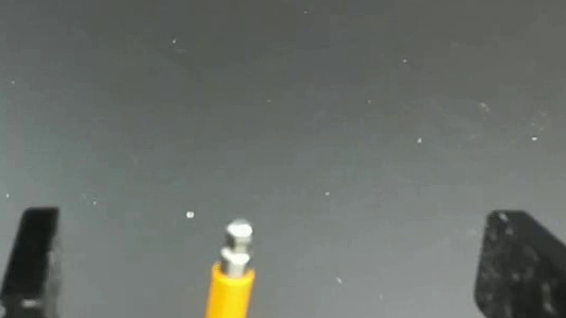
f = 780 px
Depth reading at pixel (545,249) in cm? Roughly is fine.
Answer: ~15 cm
the camera and pixel (452,202) less than 50 cm apart?
Answer: yes
depth of pixel (139,120)
I need it in cm. Roughly is fine.
Answer: ~30 cm
need distance pixel (139,120) to pixel (242,263)
I need it in cm. Roughly is fine.
Answer: ~16 cm
Find the depth of pixel (242,263). I need it in cm. Roughly is fine.
Answer: ~15 cm
How far off is pixel (177,278) from pixel (452,202) in cm? Roughly is fine.
Answer: ~11 cm
Would pixel (177,278) be more than 60 cm from the camera in this shot?
Answer: no
